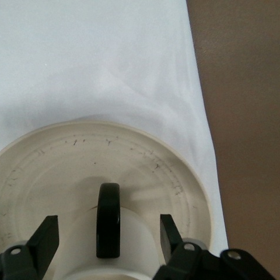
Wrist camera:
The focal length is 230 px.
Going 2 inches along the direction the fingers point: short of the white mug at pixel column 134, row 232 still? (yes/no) no
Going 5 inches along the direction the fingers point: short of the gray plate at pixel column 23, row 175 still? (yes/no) no
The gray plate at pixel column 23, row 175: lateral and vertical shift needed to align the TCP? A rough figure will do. left 3 inches, then up 1 inch
